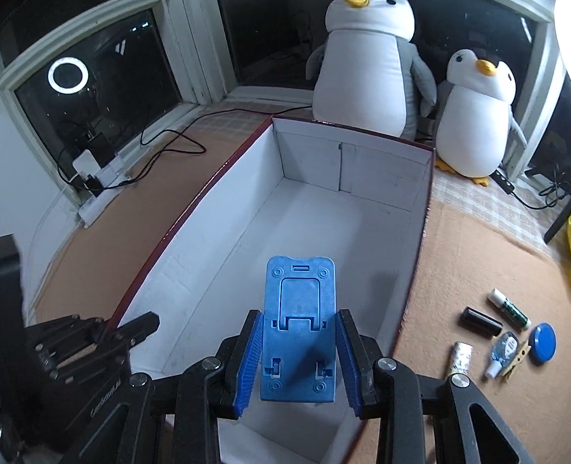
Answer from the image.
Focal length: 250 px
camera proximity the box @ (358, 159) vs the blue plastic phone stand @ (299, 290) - The blue plastic phone stand.
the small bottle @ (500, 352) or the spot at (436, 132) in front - The small bottle @ (500, 352).
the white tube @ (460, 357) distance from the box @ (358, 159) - 24 centimeters.
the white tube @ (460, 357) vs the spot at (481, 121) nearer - The white tube @ (460, 357).
